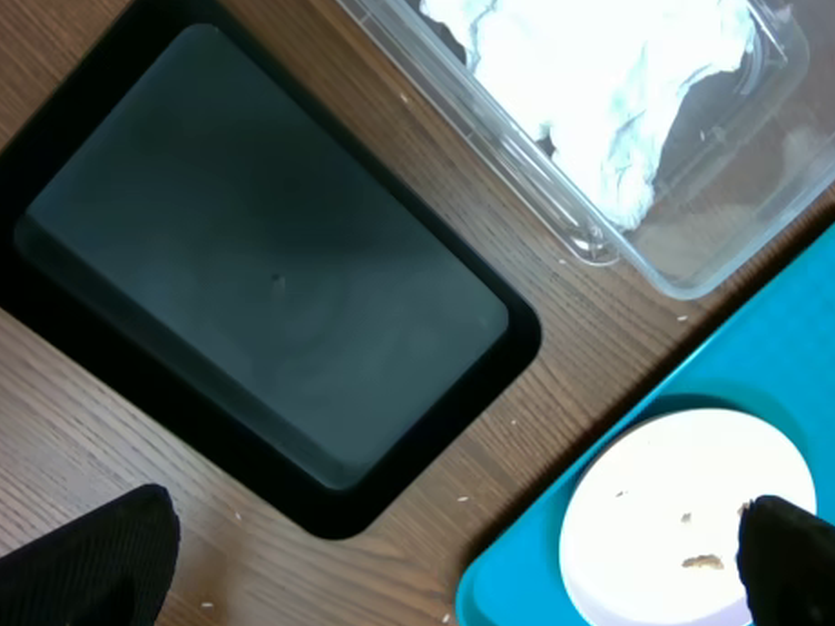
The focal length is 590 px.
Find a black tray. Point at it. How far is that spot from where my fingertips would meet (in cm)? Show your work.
Where the fingertips would meet: at (457, 519), depth ≈ 9.5 cm
Black tray: at (182, 225), depth ≈ 33.3 cm
Forward = object depth − fingertip depth = 33.3 − 9.5 = 23.8 cm
Right of the fingertips ≈ -15.9 cm
Down from the fingertips ≈ -8.2 cm
Straight-line distance = √(forward² + right² + down²) = √(23.8² + (-15.9)² + (-8.2)²) = 29.8 cm
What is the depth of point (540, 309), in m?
0.376
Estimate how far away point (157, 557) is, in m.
0.089
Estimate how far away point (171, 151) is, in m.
0.323
